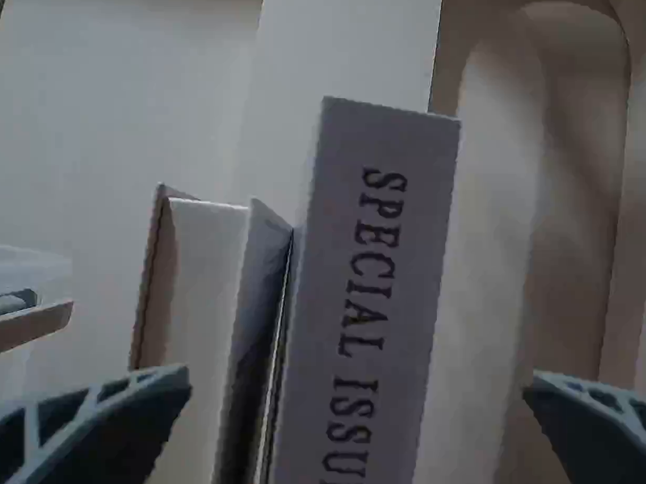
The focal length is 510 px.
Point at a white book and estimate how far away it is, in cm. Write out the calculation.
Location: (381, 183)
Endpoints: (276, 423), (417, 442)
Size in pixels = √((417 - 276)² + (442 - 423)²) = 142 px
Actual size ≈ 4.0 cm
Depth = focal length × actual size / size in pixels = 510 × 4.0 / 142 = 14.4 cm
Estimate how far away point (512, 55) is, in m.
1.684
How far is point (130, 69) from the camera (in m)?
1.442
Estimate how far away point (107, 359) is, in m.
1.403
